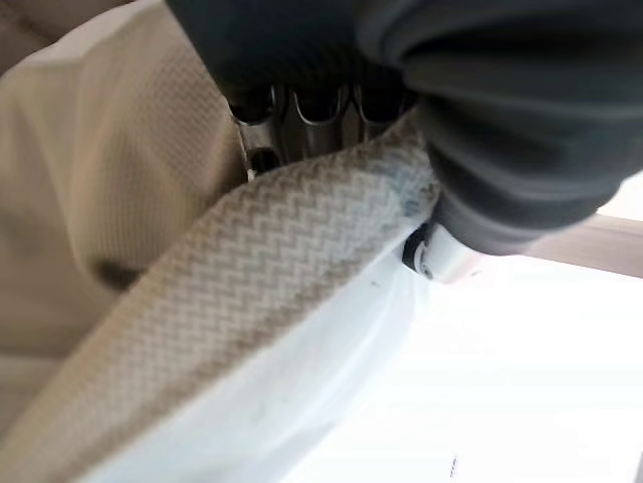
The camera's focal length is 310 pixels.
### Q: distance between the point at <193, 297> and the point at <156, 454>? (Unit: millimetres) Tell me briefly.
The point at <156, 454> lies at a distance from the point at <193, 297> of about 69 mm.

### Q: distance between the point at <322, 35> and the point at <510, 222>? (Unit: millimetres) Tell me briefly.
The point at <510, 222> lies at a distance from the point at <322, 35> of about 64 mm.

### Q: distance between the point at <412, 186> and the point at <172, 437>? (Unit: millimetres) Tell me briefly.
The point at <172, 437> lies at a distance from the point at <412, 186> of about 120 mm.

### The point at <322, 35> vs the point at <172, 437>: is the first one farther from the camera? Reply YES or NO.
NO

